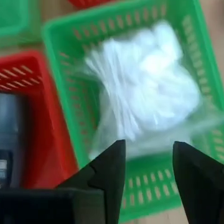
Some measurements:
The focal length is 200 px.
How far are the fingers' ends from the white crinkly packet near [142, 81]?
Options: 5.6 centimeters | 1.2 centimeters | 0.6 centimeters | 2.6 centimeters
=> 5.6 centimeters
